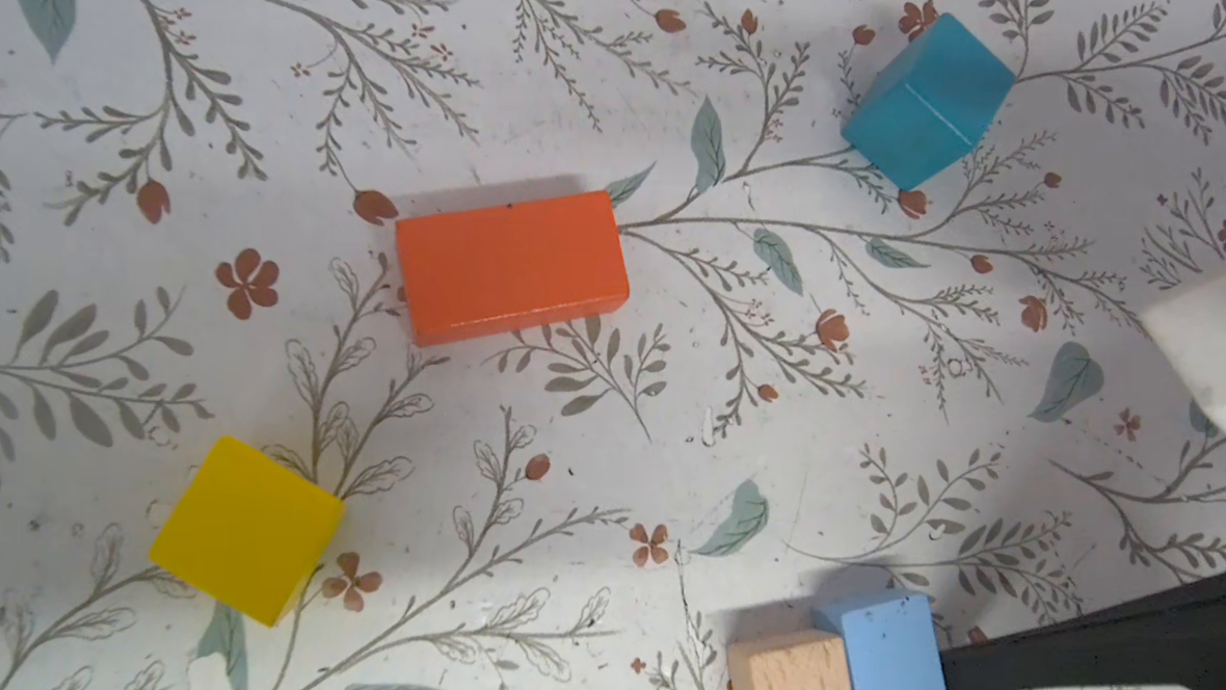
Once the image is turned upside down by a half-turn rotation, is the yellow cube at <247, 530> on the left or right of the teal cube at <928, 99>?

right

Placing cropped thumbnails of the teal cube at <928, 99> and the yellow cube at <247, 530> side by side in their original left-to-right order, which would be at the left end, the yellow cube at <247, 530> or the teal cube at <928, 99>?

the yellow cube

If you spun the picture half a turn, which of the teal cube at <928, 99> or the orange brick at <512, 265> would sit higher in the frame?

the orange brick

